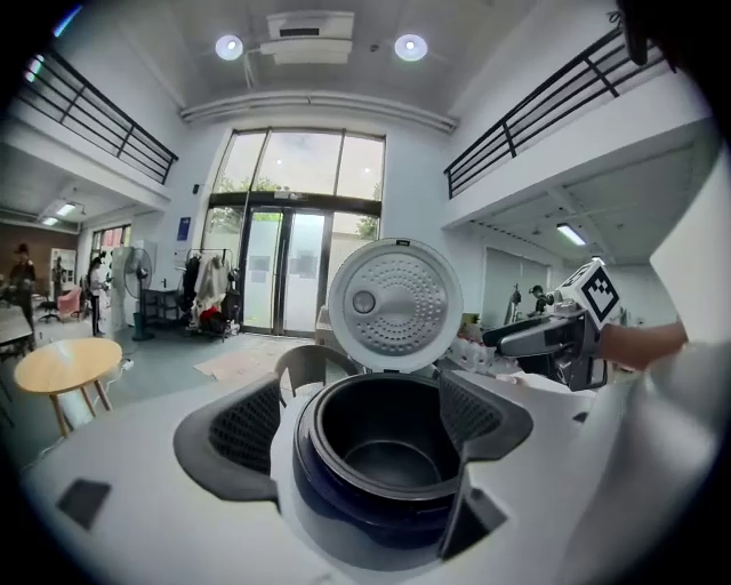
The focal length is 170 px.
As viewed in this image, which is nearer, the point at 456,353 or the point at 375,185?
the point at 456,353

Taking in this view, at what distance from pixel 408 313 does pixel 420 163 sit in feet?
14.609

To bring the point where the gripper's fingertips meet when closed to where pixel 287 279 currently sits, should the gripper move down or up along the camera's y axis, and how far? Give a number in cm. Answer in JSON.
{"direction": "up", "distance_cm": 28.8}

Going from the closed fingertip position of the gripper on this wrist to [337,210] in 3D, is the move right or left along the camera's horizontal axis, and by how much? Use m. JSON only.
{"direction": "left", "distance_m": 0.595}

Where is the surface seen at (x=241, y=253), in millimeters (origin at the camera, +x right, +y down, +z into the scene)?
(-2600, -794, 3152)

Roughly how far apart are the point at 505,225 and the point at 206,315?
6581 mm

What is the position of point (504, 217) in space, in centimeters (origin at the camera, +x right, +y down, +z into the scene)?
(289.5, -152.9, 289.0)

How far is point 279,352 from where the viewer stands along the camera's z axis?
102.22 inches

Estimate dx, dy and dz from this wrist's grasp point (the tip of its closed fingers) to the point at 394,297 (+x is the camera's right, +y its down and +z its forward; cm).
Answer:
(5.7, -3.8, 27.2)

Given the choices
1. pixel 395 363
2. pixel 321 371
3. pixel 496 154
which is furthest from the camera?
pixel 496 154

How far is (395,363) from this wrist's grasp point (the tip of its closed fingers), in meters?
0.272

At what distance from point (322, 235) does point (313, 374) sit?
9.587 ft

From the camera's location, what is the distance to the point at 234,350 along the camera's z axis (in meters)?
2.386

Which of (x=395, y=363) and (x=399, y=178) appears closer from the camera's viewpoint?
(x=395, y=363)

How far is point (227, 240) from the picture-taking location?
3.155 metres

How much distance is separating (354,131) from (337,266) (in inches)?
136.98

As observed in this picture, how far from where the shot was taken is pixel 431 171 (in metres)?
3.454

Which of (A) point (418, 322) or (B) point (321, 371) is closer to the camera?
(A) point (418, 322)

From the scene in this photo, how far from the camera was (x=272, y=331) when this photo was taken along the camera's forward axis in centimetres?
331.3

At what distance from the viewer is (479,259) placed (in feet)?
12.016

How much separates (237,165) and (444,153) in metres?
5.189

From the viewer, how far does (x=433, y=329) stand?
368 mm

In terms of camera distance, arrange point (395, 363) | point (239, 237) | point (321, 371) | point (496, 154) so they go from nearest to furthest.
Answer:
point (395, 363) → point (321, 371) → point (496, 154) → point (239, 237)

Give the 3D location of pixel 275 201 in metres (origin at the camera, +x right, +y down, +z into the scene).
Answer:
(-1.895, -1.891, 3.199)

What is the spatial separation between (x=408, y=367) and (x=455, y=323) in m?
0.139

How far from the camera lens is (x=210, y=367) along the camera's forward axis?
1.720 meters

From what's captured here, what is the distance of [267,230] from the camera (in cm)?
326.2
